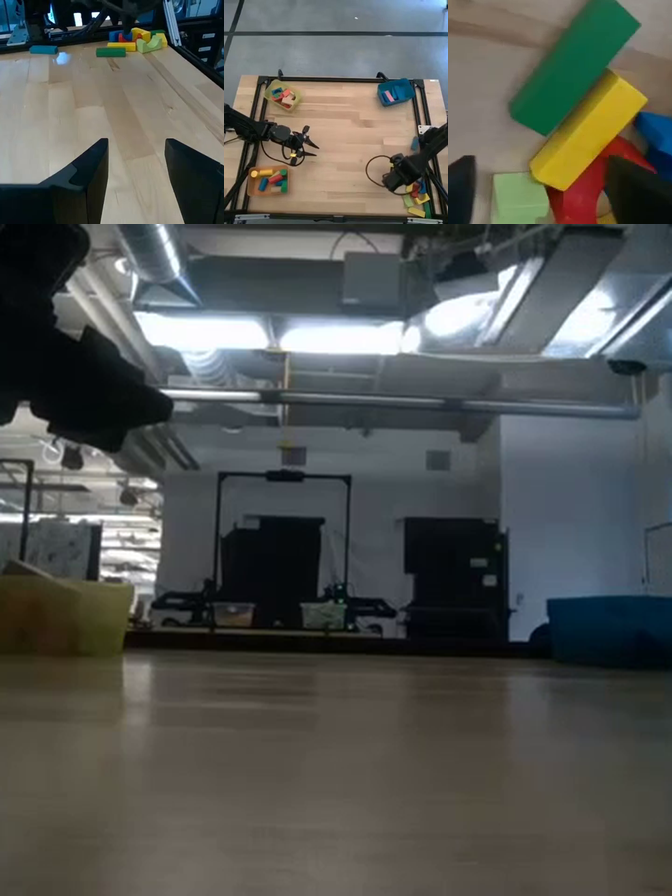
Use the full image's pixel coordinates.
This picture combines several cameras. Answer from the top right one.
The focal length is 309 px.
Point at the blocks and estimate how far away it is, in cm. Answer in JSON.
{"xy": [579, 160], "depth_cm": 18.3}
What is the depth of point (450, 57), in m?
0.152
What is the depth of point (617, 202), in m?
0.098
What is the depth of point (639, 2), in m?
0.154
